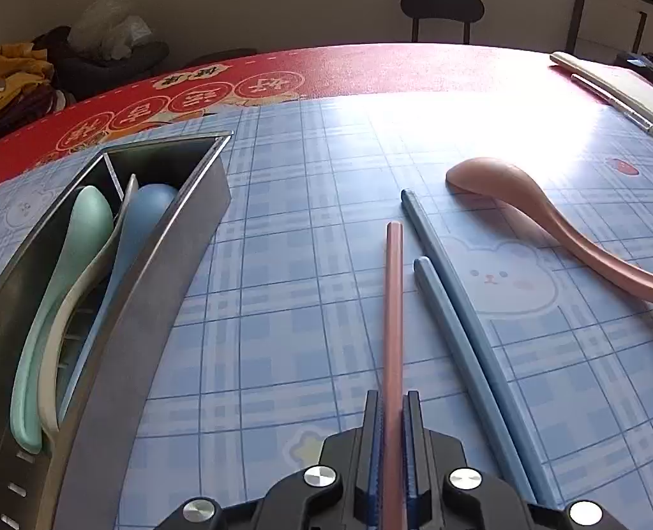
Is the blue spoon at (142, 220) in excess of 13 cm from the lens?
Yes.
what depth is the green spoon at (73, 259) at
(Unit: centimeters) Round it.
Approx. 17 cm.
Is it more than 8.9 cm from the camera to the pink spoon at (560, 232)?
Yes.
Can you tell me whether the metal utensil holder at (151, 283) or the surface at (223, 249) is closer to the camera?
The metal utensil holder at (151, 283).
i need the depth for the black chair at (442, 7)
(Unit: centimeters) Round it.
Approx. 94 cm.
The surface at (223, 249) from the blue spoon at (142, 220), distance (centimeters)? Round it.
Approx. 4 cm.
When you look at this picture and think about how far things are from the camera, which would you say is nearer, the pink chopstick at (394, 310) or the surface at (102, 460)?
The surface at (102, 460).
